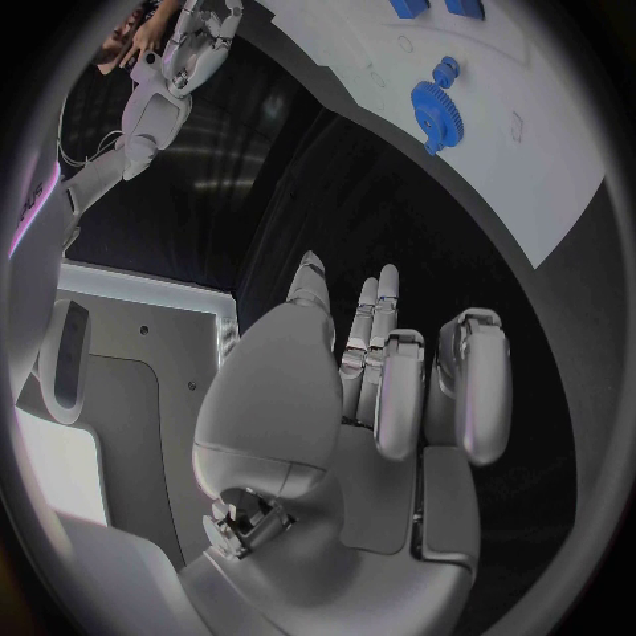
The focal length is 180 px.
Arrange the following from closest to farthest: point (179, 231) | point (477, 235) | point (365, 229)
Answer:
1. point (477, 235)
2. point (365, 229)
3. point (179, 231)

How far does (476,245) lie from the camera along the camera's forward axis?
0.240 m

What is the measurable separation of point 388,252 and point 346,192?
22.7 centimetres

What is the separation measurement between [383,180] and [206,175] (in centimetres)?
81.7

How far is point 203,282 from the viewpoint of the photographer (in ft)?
3.718

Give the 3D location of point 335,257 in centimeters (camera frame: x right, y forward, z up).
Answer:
(4.9, 57.6, 16.2)

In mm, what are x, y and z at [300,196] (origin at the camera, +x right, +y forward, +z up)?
(-88, 701, 419)

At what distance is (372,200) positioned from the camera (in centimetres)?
44.0

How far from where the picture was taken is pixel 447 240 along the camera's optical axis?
0.945ft

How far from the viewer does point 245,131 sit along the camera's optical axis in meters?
0.591

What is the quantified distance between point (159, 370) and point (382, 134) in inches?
52.56

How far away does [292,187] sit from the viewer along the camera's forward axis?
74.0cm

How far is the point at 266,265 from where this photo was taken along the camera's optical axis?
90.8 centimetres

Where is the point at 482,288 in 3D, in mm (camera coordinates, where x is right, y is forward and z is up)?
(293, 246, 46)

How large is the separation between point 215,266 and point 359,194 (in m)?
1.023

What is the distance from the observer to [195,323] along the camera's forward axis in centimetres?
103.9

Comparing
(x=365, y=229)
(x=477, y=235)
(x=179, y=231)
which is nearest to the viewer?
(x=477, y=235)

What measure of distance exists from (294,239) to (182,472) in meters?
1.184

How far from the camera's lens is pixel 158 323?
2.873 ft

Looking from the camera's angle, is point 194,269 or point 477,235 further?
point 194,269

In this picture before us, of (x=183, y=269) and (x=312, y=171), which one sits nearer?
(x=312, y=171)

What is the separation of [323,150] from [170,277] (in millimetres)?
1168
